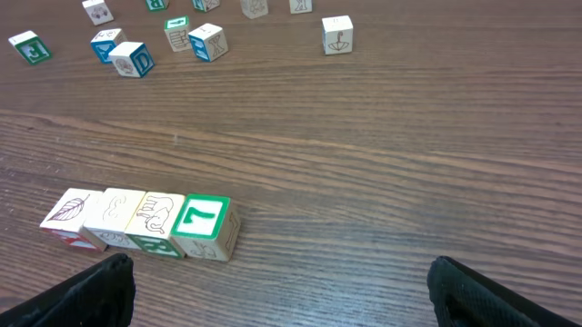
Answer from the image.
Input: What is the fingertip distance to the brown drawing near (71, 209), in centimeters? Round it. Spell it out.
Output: Seventeen centimetres.
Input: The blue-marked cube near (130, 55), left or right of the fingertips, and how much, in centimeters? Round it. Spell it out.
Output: Eighteen centimetres left.
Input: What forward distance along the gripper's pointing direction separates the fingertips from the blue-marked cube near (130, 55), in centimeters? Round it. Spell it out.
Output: Twenty-seven centimetres.
